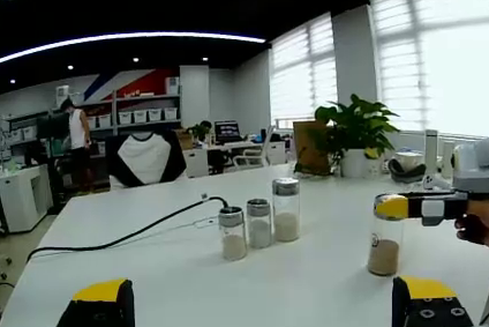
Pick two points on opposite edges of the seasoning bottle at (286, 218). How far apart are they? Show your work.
True span ≈ 12.6 cm
Endpoints: (286, 178), (286, 240)
Span in pixels = 240 - 178 = 62 px
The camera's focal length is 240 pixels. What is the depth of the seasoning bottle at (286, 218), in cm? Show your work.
Distance = focal length × true span / span in pixels = 240 × 12.6 / 62 = 48.8 cm
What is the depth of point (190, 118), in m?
4.929
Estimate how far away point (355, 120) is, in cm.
96.3
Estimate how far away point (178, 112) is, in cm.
474.0
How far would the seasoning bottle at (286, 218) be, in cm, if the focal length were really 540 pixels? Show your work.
Distance = focal length × true span / span in pixels = 540 × 12.6 / 62 = 109.7 cm
